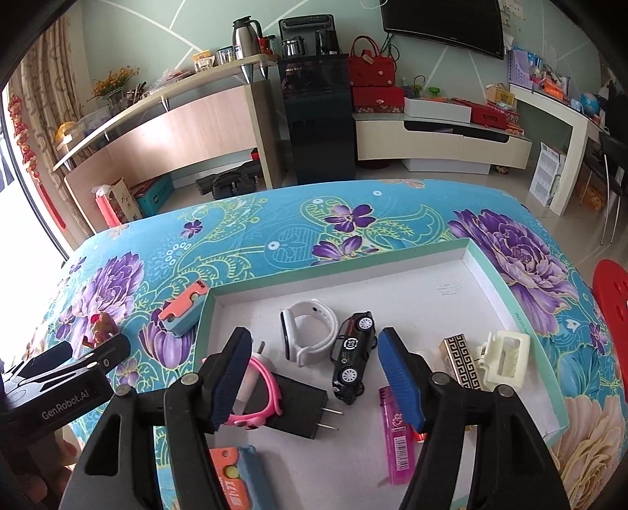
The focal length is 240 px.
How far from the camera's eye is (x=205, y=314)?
0.215 metres

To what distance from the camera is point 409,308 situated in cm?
21.7

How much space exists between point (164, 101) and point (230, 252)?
1.397 m

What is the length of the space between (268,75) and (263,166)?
0.696 meters

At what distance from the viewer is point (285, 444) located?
148mm

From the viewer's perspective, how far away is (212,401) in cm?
6.3

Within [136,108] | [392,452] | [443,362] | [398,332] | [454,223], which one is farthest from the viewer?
[136,108]

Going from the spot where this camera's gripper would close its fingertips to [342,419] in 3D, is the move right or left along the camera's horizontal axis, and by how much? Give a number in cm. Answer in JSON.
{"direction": "right", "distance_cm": 2.1}

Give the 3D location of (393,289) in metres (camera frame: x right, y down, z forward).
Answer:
(0.081, 0.020, 0.234)

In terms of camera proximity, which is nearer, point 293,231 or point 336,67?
point 293,231

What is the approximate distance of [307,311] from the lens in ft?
0.737

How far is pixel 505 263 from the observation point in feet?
0.751

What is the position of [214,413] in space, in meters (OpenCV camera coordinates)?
(-0.031, 0.044, 0.060)

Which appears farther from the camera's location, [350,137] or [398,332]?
[350,137]

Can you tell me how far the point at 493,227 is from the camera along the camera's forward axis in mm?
271

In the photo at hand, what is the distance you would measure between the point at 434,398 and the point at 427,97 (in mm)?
1685

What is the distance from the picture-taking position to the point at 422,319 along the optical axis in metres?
0.206

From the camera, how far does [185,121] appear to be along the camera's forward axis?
1.077 meters

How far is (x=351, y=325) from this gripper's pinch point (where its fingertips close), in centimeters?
6.1

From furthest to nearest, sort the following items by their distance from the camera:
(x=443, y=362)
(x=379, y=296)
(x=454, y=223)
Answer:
(x=454, y=223) > (x=379, y=296) > (x=443, y=362)

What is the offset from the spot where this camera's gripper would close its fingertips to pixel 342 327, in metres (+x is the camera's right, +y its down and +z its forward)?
(0.023, 0.010, 0.060)

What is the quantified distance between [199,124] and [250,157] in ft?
1.369

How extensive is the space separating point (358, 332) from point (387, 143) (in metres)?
1.243

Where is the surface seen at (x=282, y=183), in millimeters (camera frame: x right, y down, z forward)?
(-172, -489, 1291)

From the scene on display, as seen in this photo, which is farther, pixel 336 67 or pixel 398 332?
pixel 336 67

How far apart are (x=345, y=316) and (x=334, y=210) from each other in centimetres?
16.9

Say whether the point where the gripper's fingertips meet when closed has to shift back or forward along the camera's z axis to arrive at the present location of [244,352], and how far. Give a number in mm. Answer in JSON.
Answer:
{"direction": "back", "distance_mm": 30}
